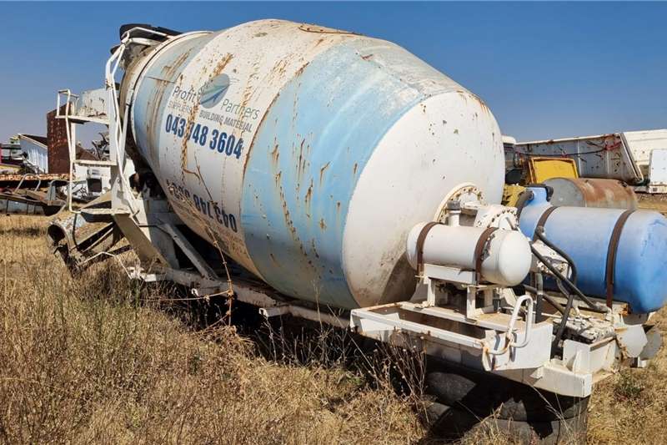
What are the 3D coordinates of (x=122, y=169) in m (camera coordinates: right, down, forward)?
(-1.89, -0.48, 5.16)

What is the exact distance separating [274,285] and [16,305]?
1.86m

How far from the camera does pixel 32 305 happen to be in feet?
13.1

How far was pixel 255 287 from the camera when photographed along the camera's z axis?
4.46 m

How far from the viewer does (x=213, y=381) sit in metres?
3.55

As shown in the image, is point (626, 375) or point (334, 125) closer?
point (334, 125)

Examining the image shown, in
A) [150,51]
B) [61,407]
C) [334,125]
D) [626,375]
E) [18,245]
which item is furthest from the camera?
[18,245]

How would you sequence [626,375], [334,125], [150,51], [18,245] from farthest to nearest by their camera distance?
[18,245] → [150,51] → [626,375] → [334,125]

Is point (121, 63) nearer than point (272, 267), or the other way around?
point (272, 267)

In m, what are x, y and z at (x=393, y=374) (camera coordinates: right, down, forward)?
(0.39, 1.00, 3.80)

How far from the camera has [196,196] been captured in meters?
4.38

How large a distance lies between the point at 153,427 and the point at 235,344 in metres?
1.60

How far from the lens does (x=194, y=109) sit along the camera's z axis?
4.35 meters

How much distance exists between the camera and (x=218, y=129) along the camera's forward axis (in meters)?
4.09

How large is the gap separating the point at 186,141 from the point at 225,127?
19.1 inches

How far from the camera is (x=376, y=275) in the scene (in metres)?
3.60

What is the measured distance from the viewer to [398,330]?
3.30 metres

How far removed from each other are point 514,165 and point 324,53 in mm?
10675

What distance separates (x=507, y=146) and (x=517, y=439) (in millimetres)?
12760

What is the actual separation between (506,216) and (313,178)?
118 centimetres

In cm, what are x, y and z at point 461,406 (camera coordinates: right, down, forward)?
(73, 105, 330)

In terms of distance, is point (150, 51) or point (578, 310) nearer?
point (578, 310)

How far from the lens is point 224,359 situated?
4.09 meters
